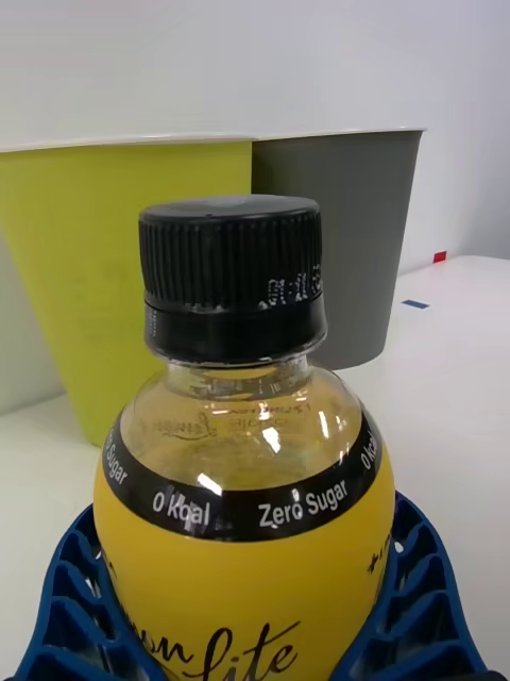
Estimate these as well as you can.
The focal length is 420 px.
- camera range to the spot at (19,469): 13.3 inches
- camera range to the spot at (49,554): 10.2 inches
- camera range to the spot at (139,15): 15.2 inches
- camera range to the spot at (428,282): 27.6 inches
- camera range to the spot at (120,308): 10.9 inches
